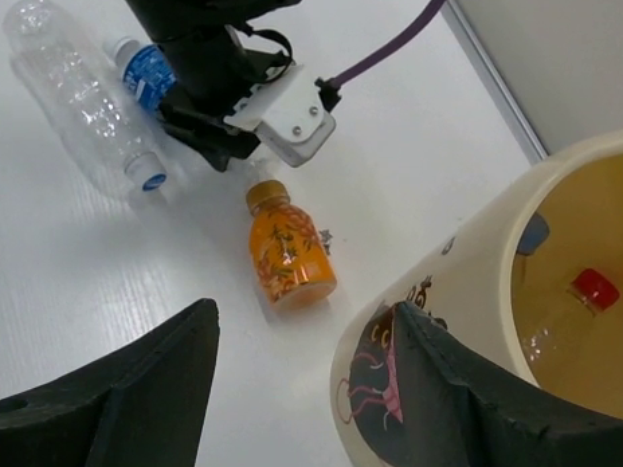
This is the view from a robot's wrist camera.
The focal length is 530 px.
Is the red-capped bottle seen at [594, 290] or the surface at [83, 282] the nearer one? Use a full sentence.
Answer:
Of the red-capped bottle seen at [594, 290] and the surface at [83, 282], the shallower in depth is the red-capped bottle seen at [594, 290].
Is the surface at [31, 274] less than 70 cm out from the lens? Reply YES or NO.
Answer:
YES
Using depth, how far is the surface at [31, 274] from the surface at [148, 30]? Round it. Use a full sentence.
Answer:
Taking depth into account, the surface at [31, 274] and the surface at [148, 30] are 23 cm apart.
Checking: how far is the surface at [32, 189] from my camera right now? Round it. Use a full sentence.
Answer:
In camera coordinates, the surface at [32, 189] has a depth of 48 cm.
